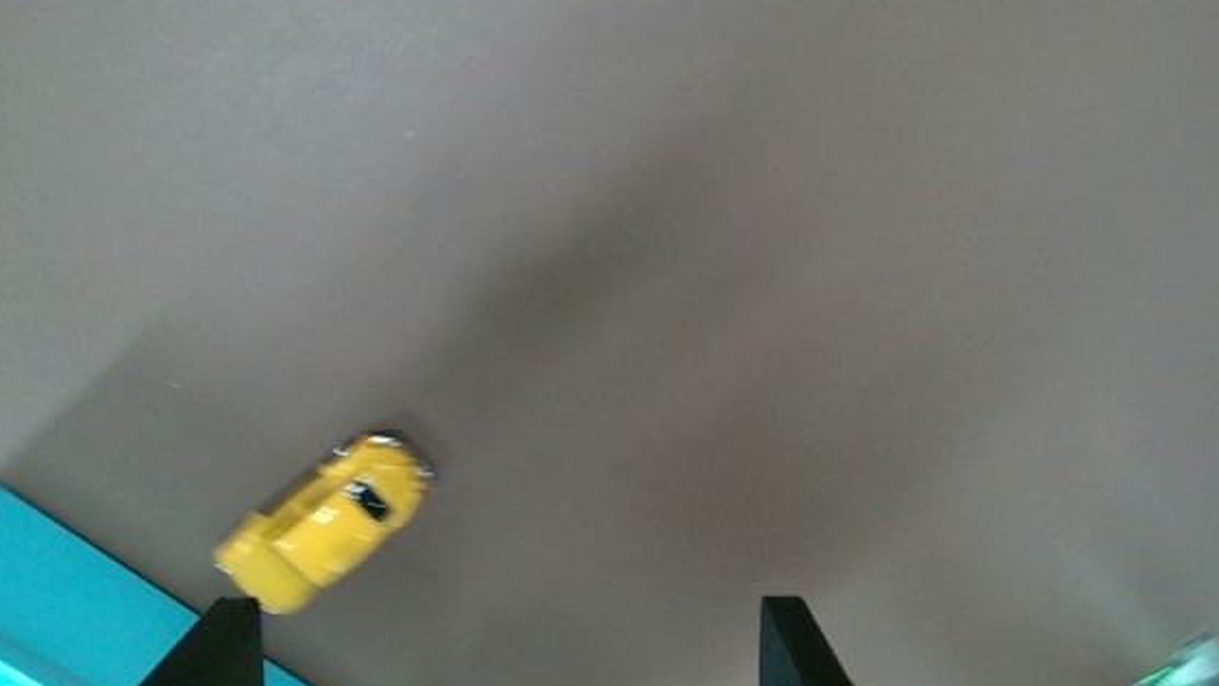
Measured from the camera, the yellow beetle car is 39.6 cm away.
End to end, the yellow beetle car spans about 10.7 cm.
